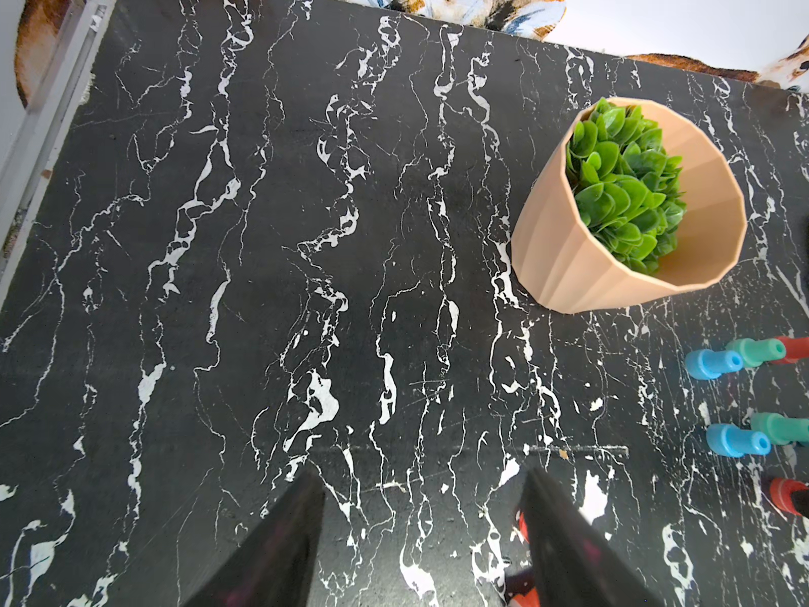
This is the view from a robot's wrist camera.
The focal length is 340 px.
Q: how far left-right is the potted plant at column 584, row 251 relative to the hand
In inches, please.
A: 3.8 in right
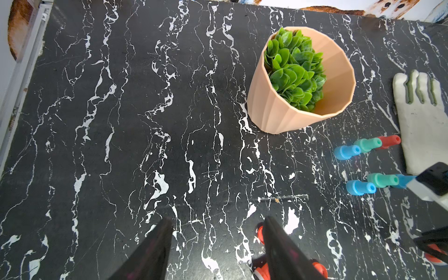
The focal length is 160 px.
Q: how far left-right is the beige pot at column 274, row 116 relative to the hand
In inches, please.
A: 3.1 in right
